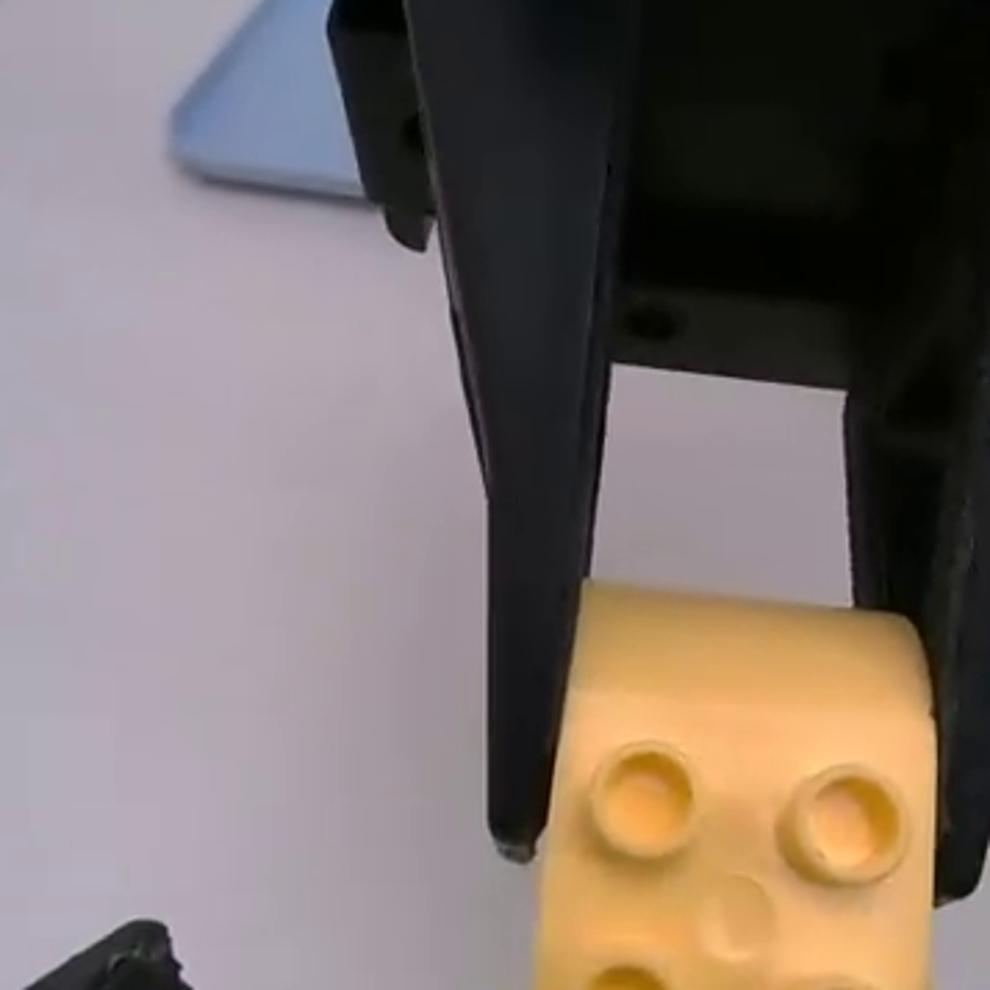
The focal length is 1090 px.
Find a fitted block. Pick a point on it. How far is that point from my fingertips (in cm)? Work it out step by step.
Where the fingertips would meet: at (589, 985), depth ≈ 9.5 cm
Fitted block: at (741, 819), depth ≈ 8.7 cm
Forward = object depth - fingertip depth = 8.7 - 9.5 = -0.8 cm
Right of the fingertips ≈ 1.2 cm
Down from the fingertips ≈ -1.6 cm
Distance = √(forward² + right² + down²) = √((-0.8)² + 1.2² + (-1.6)²) = 2.2 cm
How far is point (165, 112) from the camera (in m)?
0.494
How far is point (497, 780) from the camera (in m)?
0.092
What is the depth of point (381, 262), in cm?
43.5
